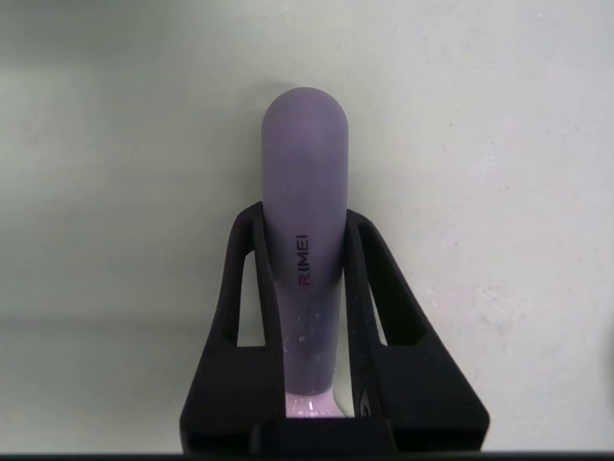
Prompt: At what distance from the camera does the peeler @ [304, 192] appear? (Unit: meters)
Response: Approximately 0.13 m.

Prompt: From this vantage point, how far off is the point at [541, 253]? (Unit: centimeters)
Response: The point at [541, 253] sits about 14 cm away.

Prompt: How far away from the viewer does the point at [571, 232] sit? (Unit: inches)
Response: About 6 in.

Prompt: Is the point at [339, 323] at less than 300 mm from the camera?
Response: Yes

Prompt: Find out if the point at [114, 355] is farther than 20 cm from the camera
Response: No

